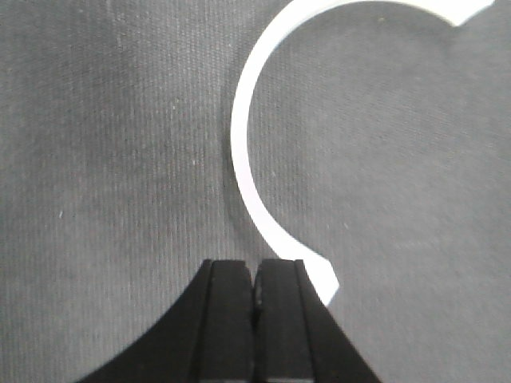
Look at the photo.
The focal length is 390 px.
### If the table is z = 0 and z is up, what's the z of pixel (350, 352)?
0.135 m

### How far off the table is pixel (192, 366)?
0.137 m

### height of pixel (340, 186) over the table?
0.000 m

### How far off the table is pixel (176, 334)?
0.129 m

